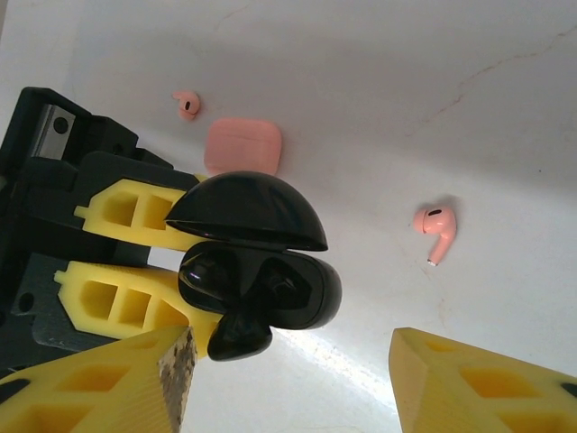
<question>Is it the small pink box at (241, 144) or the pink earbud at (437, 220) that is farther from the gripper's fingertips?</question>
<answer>The small pink box.</answer>
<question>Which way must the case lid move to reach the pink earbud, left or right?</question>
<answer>Right.</answer>
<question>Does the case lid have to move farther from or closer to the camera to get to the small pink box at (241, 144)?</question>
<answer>Farther.</answer>
